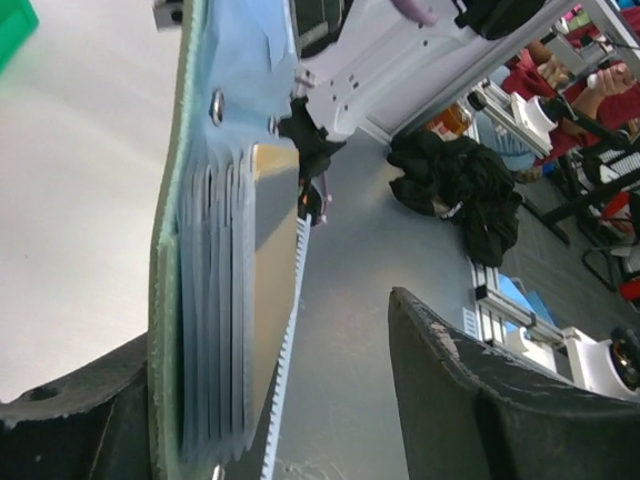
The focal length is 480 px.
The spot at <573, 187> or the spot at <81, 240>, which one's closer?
The spot at <81, 240>

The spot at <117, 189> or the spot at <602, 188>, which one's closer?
The spot at <117, 189>

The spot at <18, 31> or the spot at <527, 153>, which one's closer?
The spot at <18, 31>

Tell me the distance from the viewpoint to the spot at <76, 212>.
0.49 meters

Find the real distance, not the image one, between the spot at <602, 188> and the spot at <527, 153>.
2.76 meters

